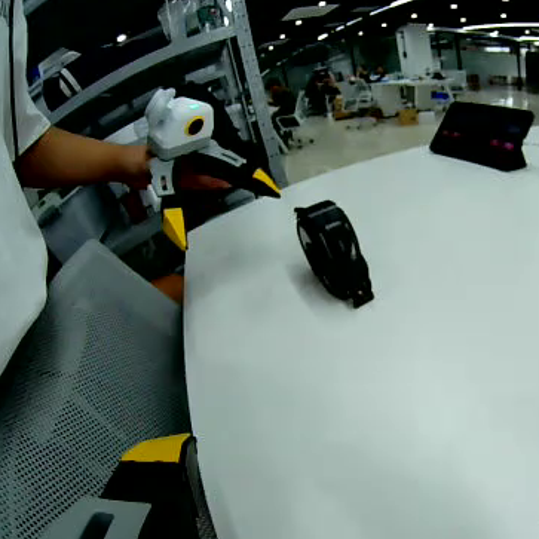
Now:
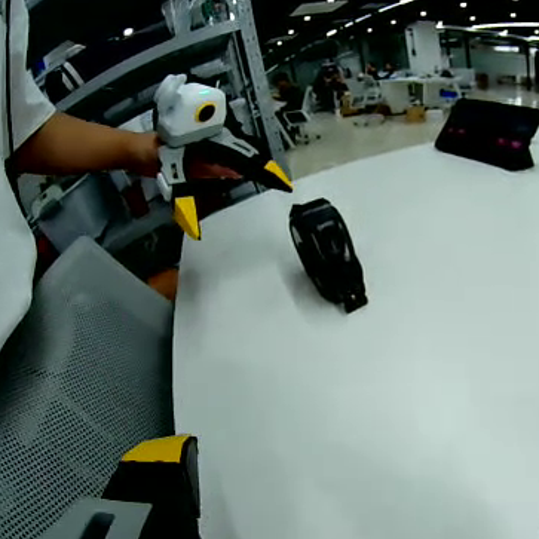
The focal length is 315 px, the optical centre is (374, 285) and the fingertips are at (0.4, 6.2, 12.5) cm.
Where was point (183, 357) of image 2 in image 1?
[195, 356]
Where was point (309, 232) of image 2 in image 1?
[317, 232]
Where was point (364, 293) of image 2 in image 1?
[370, 289]
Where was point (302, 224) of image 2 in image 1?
[310, 225]
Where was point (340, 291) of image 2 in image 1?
[348, 288]
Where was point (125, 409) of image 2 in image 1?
[138, 408]
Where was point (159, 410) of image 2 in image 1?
[172, 409]
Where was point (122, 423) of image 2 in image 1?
[135, 422]
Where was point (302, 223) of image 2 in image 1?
[310, 224]
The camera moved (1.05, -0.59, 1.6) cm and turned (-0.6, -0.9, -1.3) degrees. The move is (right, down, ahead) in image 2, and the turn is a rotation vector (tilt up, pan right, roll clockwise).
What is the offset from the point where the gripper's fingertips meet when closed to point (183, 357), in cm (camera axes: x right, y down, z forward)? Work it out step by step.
Match in image 1: (195, 356)
Lens distortion: too large to triangulate
Depth by eye ≈ 27.4 cm
Right of the camera ≈ -19.5 cm
Down from the camera ≈ 7.3 cm
Offset = (right, down, depth) - fingertips = (-19.5, 7.3, 27.4) - (0.4, 6.2, 12.5) = (-19.9, 1.1, 14.9) cm
Between the fingers? no
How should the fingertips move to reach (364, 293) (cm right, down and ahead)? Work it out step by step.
Match in image 1: (370, 289)
Lens distortion: small
Without the rotation = (370, 289) rotated by (0.6, 0.9, 1.3) degrees = (375, 286)
Disparity in x = 375 - 364 = 11 px
Pixels from centre = 375 - 374 = 1 px
Depth = (focal length · move right - pixels from centre · move ahead) / disparity = (315 · 1.05 - 1 · 1.6) / 11 = (330.75 - 1.6) / 11 = 329.15 / 11 = 29.9 cm
Right of the camera = (x - centre x) · depth / focal length = (364 - 374) · 29.9 / 315 = -0.9 cm
Down from the camera = (y - centre y) · depth / focal length = (293 - 285) · 29.9 / 315 = 0.8 cm
Offset = (right, down, depth) - fingertips = (-0.9, 0.8, 29.9) - (0.4, 6.2, 12.5) = (-1.3, -5.4, 17.4) cm
Between the fingers? no
